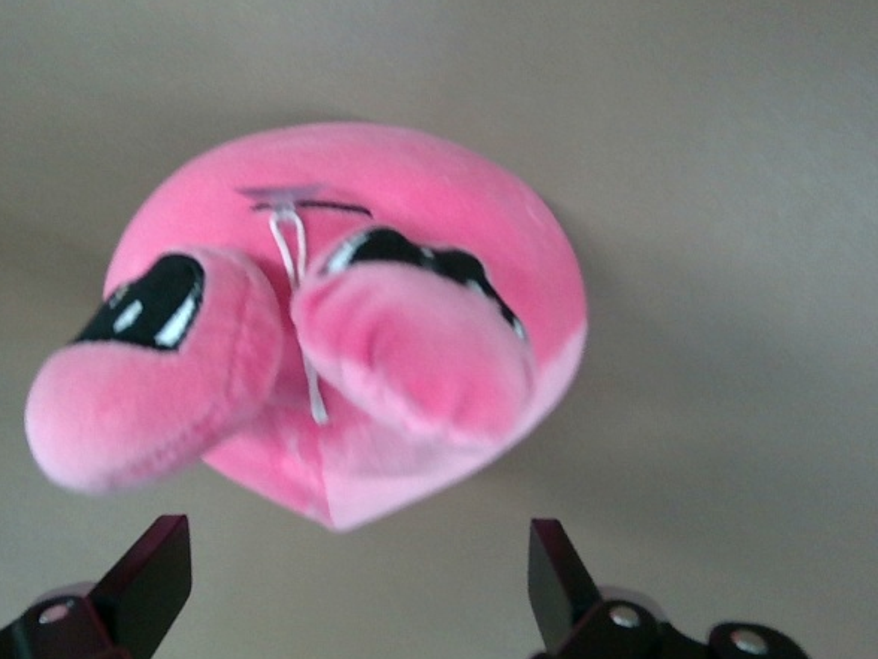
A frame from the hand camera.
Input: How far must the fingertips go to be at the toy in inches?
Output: Around 3.1 in
